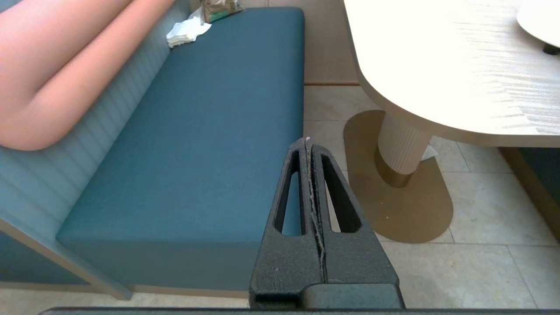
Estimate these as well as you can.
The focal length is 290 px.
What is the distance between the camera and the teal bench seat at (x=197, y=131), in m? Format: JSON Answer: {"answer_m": 0.732}
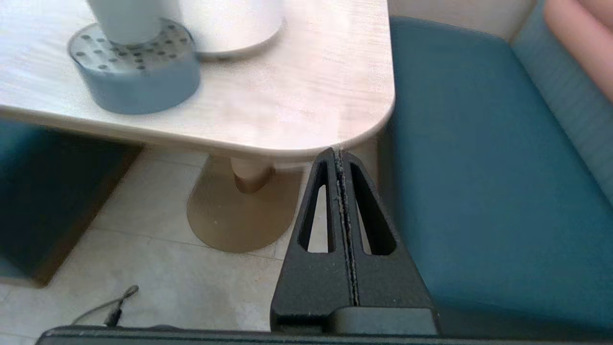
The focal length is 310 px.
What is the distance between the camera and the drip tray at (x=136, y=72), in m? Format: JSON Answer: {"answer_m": 0.301}
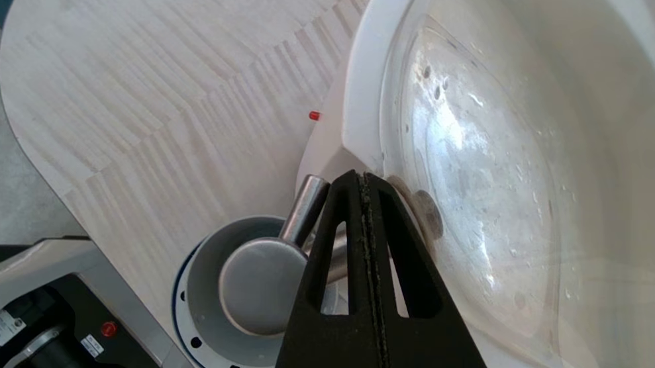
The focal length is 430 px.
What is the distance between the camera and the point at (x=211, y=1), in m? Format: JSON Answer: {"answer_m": 0.402}
